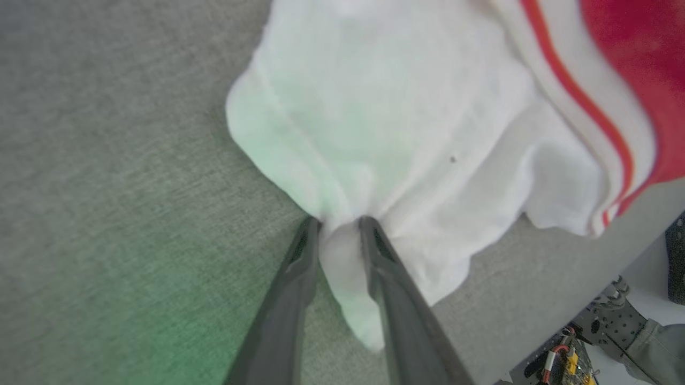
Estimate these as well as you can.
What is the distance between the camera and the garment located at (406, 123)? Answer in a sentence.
In camera coordinates, the garment located at (406, 123) has a depth of 8.0 cm.
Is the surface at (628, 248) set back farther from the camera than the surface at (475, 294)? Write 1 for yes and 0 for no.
1
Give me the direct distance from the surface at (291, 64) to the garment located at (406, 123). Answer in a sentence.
The distance of the surface at (291, 64) from the garment located at (406, 123) is about 3.7 cm.
